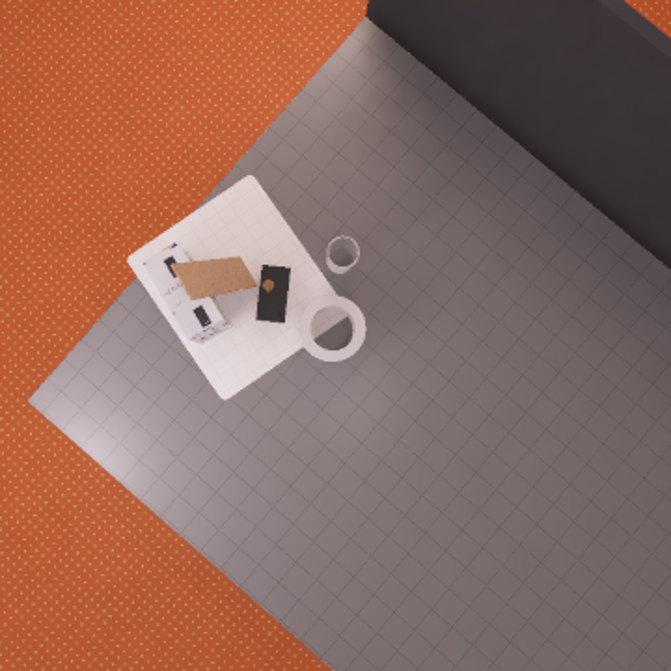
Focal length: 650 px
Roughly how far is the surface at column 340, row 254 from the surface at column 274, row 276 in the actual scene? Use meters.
0.123

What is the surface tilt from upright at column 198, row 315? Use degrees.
90

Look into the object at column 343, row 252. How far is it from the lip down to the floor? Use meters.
0.077

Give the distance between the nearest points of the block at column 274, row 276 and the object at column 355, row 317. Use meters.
0.027

